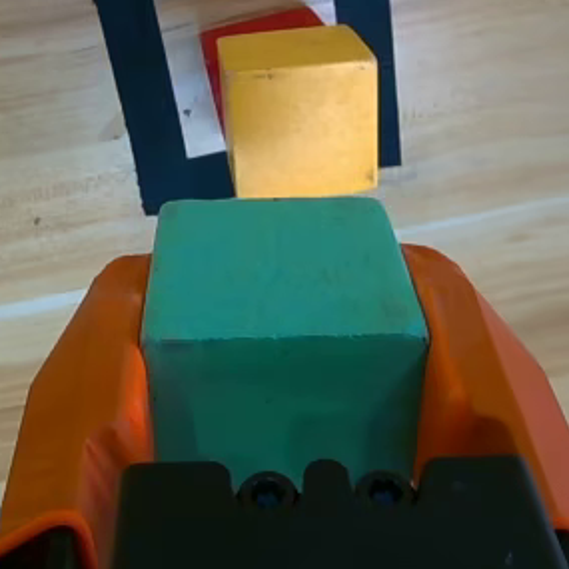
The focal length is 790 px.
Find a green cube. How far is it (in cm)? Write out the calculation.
Location: (282, 316)
Edges: (144, 344), (428, 339)
Span in the image = √((428 - 144)² + (344 - 339)²) = 284 px
Real span ≈ 4.0 cm
Distance = focal length · real span / span in the image = 790 · 4.0 / 284 = 11.1 cm
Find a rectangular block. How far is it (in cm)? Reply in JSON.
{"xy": [300, 118], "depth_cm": 21.1}
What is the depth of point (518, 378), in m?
0.102
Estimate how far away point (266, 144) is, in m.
0.214
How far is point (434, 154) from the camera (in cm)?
30.6
